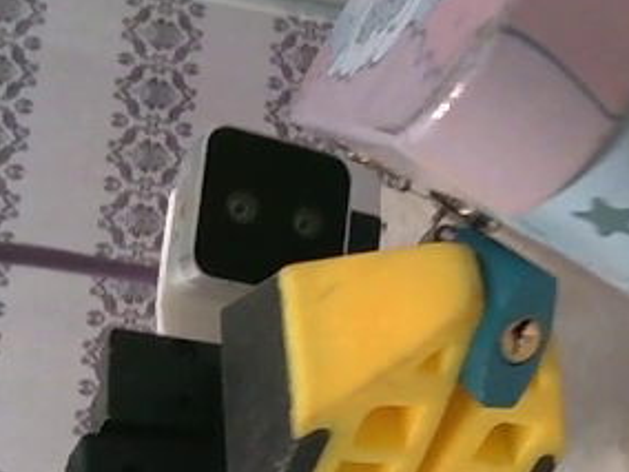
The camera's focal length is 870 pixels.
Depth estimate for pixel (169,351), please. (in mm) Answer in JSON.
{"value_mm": 203}
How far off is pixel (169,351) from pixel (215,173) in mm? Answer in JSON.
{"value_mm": 50}
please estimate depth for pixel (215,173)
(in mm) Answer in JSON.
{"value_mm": 230}
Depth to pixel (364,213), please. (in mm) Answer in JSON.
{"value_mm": 244}
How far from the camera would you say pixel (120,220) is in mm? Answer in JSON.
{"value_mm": 802}
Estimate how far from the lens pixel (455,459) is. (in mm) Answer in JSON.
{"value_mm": 155}
